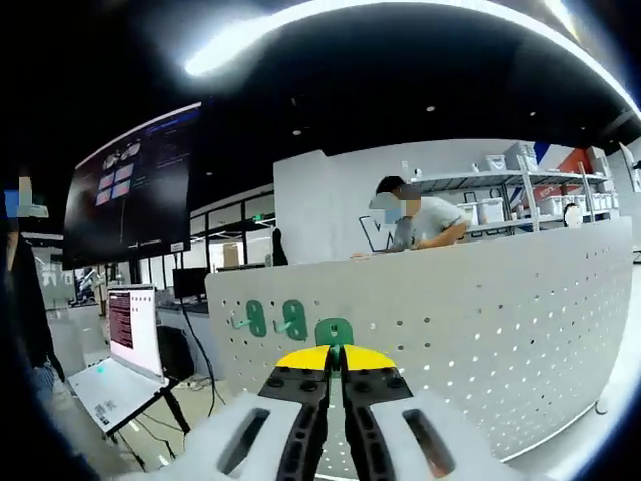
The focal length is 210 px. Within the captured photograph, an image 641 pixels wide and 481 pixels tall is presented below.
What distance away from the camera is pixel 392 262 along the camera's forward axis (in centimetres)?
18.2

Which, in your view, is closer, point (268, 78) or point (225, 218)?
point (268, 78)

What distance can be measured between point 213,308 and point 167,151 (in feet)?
1.197

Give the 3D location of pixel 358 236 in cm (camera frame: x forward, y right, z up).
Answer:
(271.9, 31.8, 11.7)

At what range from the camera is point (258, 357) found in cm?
22.3

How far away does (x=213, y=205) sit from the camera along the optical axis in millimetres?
4043

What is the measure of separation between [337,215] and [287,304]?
8.588 feet

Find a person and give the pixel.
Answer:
[421, 219]

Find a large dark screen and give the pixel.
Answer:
(136, 184)

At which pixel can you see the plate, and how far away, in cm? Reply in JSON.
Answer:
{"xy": [481, 321], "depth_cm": 15.5}

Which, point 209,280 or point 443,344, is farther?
point 209,280

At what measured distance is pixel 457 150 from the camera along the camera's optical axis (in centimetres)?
238.3

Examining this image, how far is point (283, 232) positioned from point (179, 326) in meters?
1.857

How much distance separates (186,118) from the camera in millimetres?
341

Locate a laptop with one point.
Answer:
[124,352]

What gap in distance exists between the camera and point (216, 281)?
24.4 centimetres

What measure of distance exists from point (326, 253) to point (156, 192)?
246.5 cm

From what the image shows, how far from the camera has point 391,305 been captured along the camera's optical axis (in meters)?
0.181

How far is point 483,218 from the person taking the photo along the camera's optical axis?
184.2 cm

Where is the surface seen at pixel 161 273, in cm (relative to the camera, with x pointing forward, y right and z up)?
(362.6, -391.0, -61.5)

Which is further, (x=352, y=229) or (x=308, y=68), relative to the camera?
(x=352, y=229)
